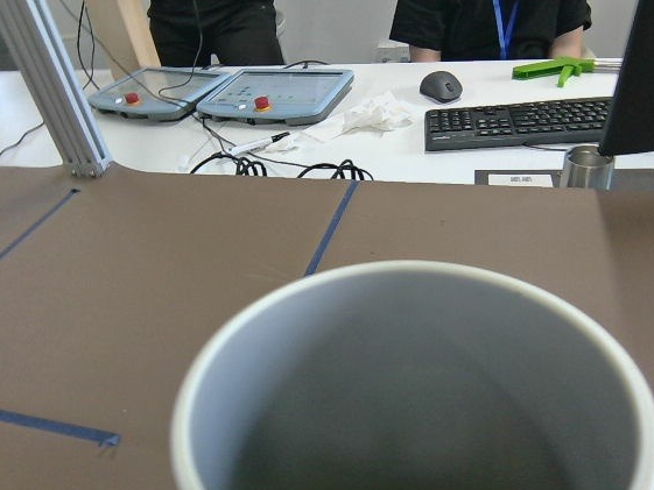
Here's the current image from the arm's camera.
[request] Which object, the spot at (584, 336) or the spot at (517, 37), has more distance to the camera?
[reply] spot at (517, 37)
[request] distance from the spot at (584, 336) to the spot at (124, 235)? I need it in cm.
[reply] 64.6
[request] Report the depth value at the spot at (281, 334). I need it in cm.
[reply] 12.5
[request] Tell me the distance from the camera to the spot at (330, 447). I need it in cm.
[reply] 14.5
[request] How far into the scene is the spot at (351, 217), counting from the camera? I need it in cm.
[reply] 63.4
